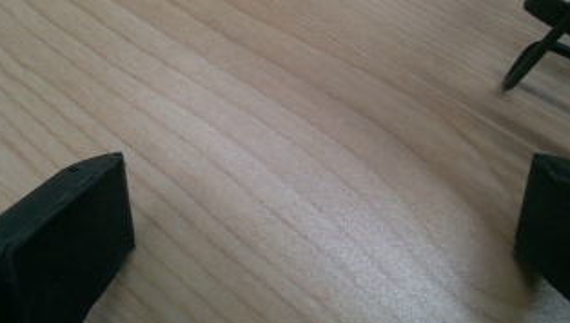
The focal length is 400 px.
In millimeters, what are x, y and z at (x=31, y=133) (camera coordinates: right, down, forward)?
(-72, -8, 111)

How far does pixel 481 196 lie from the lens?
0.337ft

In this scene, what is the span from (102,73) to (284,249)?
7.6 cm

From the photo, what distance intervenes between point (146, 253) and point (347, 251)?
0.05 m

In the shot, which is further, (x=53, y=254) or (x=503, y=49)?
(x=503, y=49)

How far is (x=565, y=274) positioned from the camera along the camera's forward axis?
0.242 feet

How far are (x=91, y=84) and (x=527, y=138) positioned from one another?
0.417 feet

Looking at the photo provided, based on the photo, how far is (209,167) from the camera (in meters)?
0.11

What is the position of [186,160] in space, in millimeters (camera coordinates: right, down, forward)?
(-27, 0, 108)

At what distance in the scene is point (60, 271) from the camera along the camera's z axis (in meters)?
0.06

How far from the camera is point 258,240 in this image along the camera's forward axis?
0.325 feet

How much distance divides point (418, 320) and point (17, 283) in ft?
0.26

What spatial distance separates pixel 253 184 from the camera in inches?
4.13

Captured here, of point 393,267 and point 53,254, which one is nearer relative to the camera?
point 53,254

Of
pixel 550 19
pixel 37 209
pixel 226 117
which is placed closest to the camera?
pixel 37 209

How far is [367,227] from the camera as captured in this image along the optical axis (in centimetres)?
10.0

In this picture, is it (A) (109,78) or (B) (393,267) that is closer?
(B) (393,267)

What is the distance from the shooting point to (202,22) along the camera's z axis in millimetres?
126

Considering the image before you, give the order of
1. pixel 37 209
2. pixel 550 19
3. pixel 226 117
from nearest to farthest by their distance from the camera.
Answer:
pixel 37 209 < pixel 550 19 < pixel 226 117

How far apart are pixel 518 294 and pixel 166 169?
0.09 m

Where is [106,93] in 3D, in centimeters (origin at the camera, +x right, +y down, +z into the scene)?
(-5.3, -2.0, 11.6)

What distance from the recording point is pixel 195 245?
0.324ft
